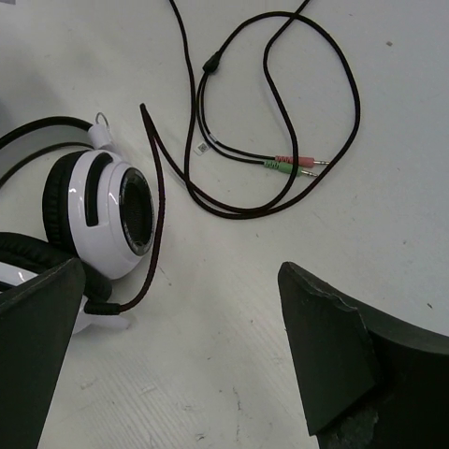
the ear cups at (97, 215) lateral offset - left: 0.058 meters
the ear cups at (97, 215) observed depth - 0.239 meters
